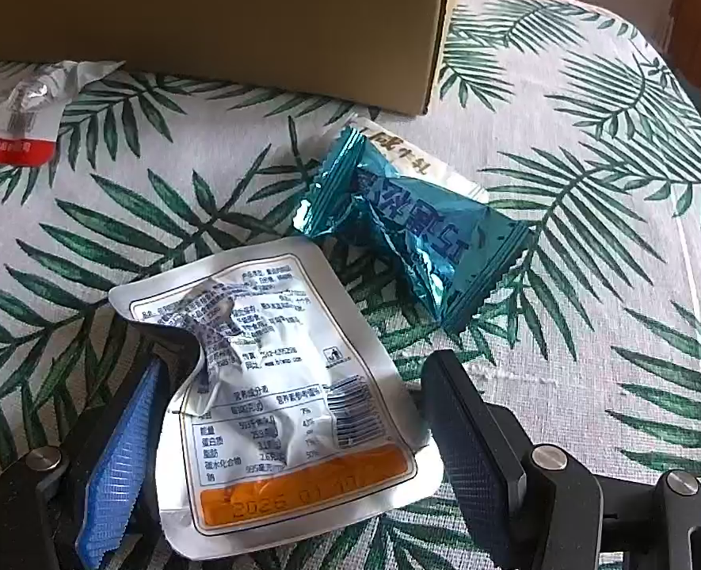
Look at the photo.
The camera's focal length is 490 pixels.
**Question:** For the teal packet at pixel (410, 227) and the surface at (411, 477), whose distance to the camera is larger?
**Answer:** The teal packet at pixel (410, 227) is the more distant one.

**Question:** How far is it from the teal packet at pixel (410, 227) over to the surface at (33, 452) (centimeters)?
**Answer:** Straight line: 10.9 centimeters.

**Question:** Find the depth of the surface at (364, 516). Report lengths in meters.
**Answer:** It's 0.100 meters away.

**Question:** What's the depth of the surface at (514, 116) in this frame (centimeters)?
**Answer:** Roughly 21.0 centimeters from the viewpoint.

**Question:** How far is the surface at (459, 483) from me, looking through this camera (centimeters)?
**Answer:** It's roughly 9.1 centimeters from the lens.

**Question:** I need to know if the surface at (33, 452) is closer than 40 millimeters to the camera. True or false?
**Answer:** false

